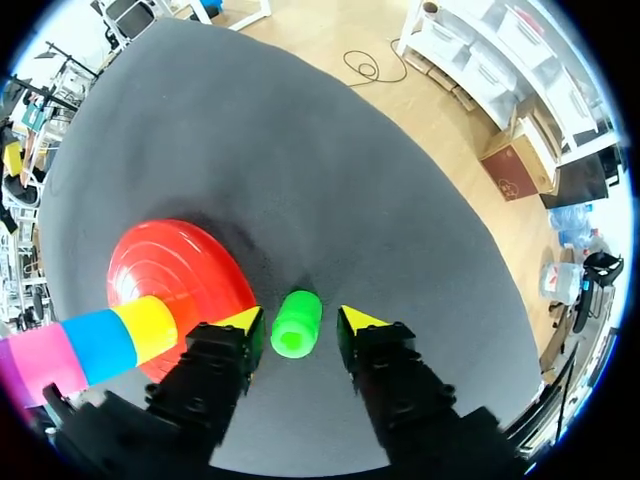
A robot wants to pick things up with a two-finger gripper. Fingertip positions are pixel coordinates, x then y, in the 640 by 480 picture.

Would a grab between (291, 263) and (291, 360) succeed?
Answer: Yes

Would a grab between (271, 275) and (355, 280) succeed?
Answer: No

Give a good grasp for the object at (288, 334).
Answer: [[264, 304], [335, 325]]

